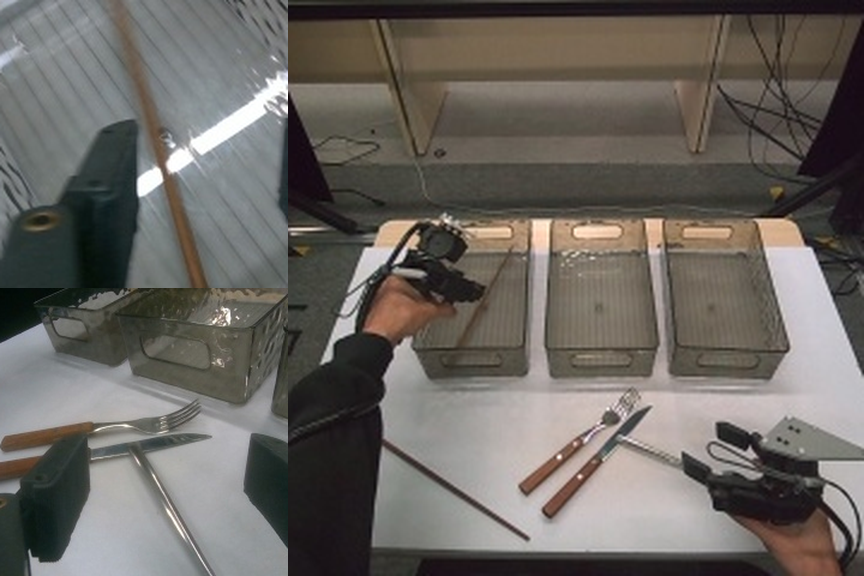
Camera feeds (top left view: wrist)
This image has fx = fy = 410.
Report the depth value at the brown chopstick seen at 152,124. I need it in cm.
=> 21.9 centimeters
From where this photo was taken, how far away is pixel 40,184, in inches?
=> 8.7 inches
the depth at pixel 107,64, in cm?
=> 23.2 centimeters
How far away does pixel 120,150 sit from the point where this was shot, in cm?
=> 9.2 centimeters
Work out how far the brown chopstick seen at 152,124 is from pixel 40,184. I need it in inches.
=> 2.6 inches
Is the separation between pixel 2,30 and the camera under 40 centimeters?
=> yes
